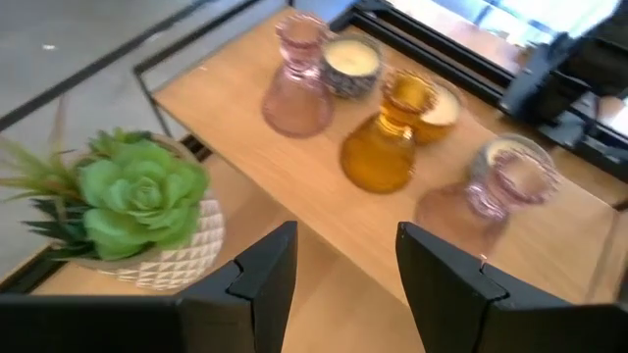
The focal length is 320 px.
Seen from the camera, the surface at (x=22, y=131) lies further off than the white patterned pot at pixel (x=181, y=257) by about 113.0 centimetres.
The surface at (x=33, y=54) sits 163.2 centimetres from the camera.
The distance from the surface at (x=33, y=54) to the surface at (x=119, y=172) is 201.2 centimetres.
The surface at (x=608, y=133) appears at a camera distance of 49.7 centimetres.
